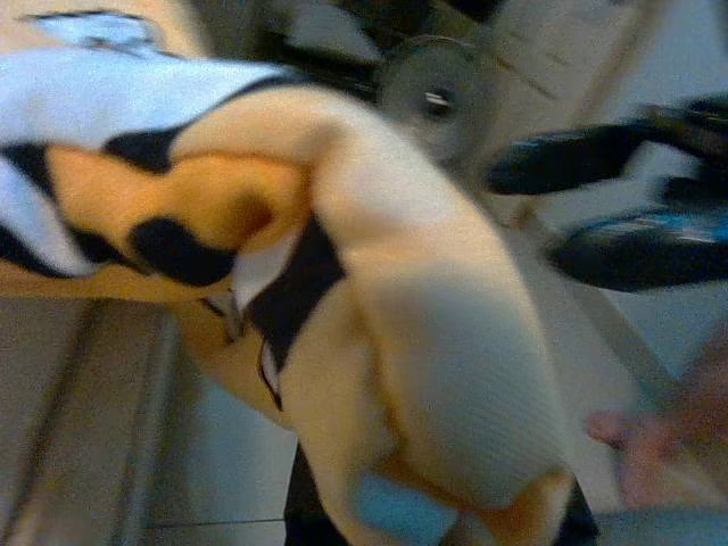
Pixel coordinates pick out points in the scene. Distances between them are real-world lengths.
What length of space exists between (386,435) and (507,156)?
185mm

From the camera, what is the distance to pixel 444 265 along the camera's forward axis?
0.177 feet

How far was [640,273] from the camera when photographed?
0.14m

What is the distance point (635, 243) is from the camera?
13.8 centimetres

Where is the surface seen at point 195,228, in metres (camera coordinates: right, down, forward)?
(-0.023, -0.006, 0.061)

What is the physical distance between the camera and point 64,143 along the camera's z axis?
0.07 m

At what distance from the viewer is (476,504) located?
56 millimetres

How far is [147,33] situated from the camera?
0.47 m

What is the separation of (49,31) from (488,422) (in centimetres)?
44.4

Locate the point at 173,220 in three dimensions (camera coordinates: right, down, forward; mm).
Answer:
(-25, -7, 60)

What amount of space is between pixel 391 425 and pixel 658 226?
0.12 m

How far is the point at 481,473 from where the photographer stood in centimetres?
5.3

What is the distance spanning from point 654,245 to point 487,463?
0.12 m

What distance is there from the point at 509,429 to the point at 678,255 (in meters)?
0.12

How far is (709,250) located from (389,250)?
5.21 inches

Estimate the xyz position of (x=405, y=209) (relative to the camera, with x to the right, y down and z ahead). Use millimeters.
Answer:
(5, -8, 56)

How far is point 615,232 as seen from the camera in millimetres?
139

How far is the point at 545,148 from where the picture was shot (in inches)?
8.31
